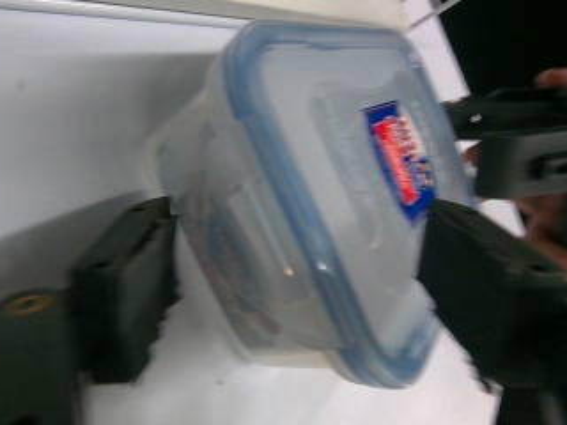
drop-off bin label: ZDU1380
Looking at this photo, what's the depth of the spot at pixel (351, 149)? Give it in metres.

about 0.102 metres

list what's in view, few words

plastic container, dark gripper fingers, part of a hand

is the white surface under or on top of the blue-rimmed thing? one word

under

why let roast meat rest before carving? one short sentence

Resting helps the meat hold on to its juices when it's cut.

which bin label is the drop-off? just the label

ZDU1380

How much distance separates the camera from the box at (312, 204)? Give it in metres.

about 0.084 metres

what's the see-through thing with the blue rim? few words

lidded plastic food container

